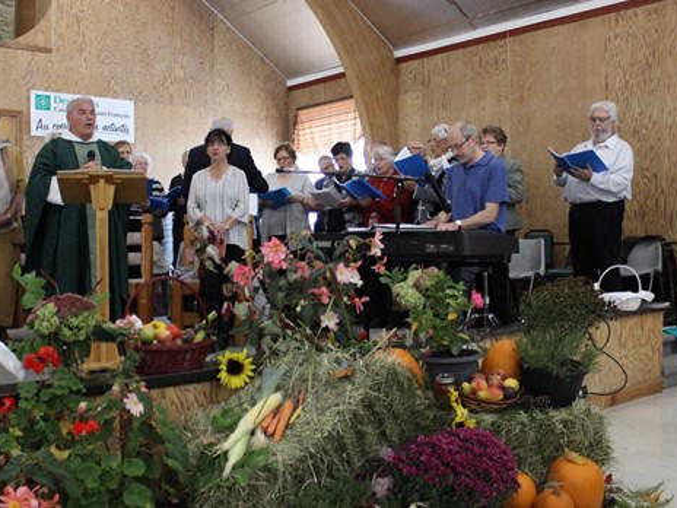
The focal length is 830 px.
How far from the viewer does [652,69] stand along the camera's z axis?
21.6ft

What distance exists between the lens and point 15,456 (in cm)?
208

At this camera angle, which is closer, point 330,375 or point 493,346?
point 330,375

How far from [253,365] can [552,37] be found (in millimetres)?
5403

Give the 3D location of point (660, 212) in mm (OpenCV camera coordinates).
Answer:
(2500, -323, 6572)

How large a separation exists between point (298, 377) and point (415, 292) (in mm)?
598

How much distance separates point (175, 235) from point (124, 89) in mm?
2892

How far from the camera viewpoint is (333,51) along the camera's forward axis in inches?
360

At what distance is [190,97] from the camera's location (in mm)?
9128

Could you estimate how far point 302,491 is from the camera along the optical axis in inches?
87.9

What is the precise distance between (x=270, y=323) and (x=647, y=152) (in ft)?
15.6

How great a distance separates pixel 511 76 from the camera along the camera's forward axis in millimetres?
7504

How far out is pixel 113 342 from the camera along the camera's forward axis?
8.23 ft

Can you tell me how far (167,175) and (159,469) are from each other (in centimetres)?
697

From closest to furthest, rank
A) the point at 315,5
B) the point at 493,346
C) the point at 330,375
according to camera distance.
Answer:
1. the point at 330,375
2. the point at 493,346
3. the point at 315,5

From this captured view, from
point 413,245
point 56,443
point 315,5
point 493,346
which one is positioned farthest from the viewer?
point 315,5

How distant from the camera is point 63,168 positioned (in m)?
3.93

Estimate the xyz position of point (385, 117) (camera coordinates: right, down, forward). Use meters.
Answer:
(0.47, -1.37, 8.37)

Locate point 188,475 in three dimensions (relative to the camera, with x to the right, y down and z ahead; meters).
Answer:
(-0.42, 0.62, 2.31)

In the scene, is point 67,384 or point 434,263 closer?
point 67,384

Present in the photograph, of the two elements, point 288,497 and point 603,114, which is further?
point 603,114

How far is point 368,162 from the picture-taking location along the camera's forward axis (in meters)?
8.11

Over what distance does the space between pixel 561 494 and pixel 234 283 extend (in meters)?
1.29
